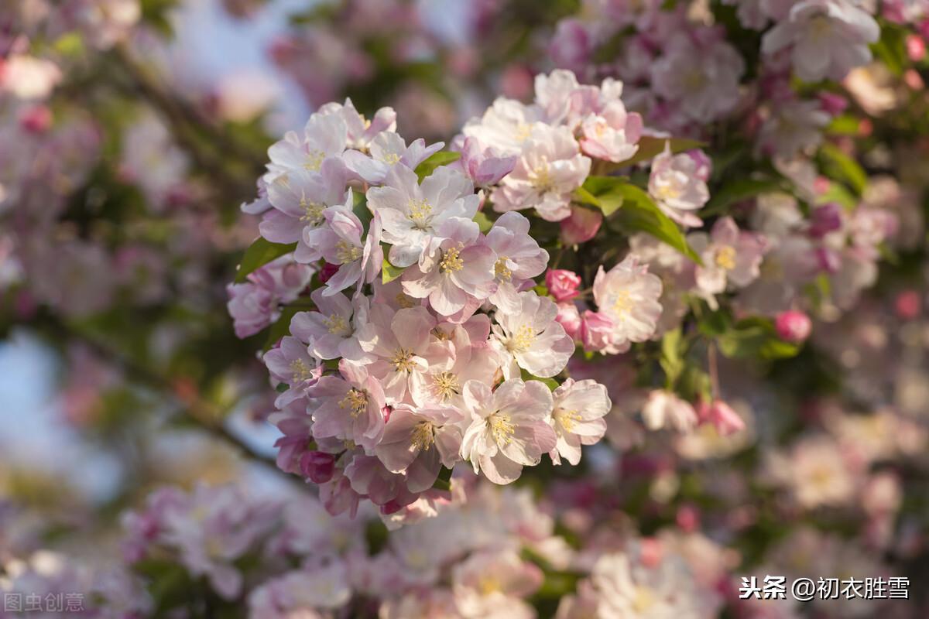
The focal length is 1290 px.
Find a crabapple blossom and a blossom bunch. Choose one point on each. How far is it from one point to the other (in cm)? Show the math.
Crabapple blossom: pixel (419, 208), depth ≈ 43.2 cm
Blossom bunch: pixel (408, 315), depth ≈ 42.1 cm
Difference across the image ≈ 3.6 cm
Depth difference = 43.2 − 42.1 = 1.1 cm
Distance = √(difference across the image² + depth difference²) = √(3.6² + 1.1²) = 3.8 cm
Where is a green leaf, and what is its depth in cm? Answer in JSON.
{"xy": [649, 218], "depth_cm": 49.2}
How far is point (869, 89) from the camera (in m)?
0.650
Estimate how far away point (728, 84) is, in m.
0.566
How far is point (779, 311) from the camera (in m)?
0.559
